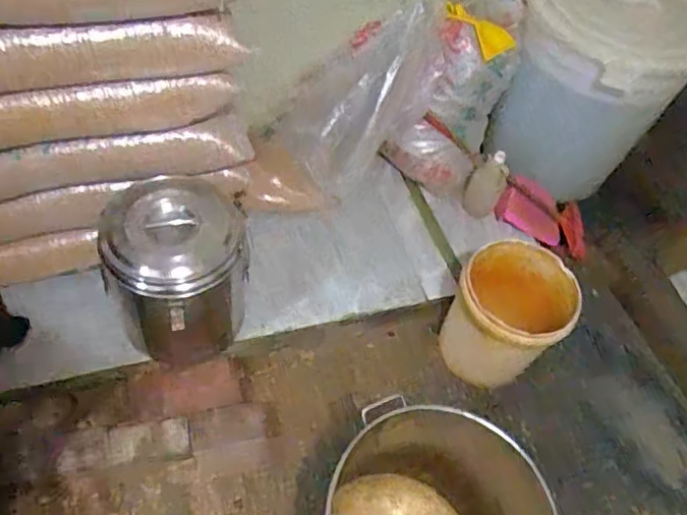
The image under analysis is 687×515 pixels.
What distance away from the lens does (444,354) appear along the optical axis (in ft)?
5.64

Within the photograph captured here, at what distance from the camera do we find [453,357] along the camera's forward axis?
1709 mm

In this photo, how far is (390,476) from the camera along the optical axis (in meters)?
1.52

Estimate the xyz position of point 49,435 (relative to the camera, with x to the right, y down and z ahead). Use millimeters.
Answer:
(-744, 450, 1477)

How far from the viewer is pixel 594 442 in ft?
5.62

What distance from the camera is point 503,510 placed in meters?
1.47

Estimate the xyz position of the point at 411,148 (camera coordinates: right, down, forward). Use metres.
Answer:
(0.225, -0.362, 1.977)

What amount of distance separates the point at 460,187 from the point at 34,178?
4.351ft

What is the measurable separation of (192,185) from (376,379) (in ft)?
2.48

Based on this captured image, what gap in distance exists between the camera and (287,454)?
1.54 m

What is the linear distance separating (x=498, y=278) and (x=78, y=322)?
119.1 centimetres

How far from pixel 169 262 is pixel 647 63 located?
5.356 ft

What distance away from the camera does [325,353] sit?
171.9 centimetres

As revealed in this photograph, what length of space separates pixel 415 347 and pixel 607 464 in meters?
0.61

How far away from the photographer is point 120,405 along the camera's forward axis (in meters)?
1.53

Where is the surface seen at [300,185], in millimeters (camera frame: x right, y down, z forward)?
(-140, -235, 1942)

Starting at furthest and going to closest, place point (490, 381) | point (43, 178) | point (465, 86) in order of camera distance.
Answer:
point (465, 86)
point (490, 381)
point (43, 178)

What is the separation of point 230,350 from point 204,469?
329 mm

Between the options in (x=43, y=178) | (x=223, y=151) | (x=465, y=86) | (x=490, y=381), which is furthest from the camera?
(x=465, y=86)

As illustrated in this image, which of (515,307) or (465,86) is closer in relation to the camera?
(515,307)

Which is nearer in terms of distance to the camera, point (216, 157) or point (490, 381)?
point (216, 157)

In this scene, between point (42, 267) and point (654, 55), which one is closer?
point (42, 267)

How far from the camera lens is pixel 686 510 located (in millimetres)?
1590
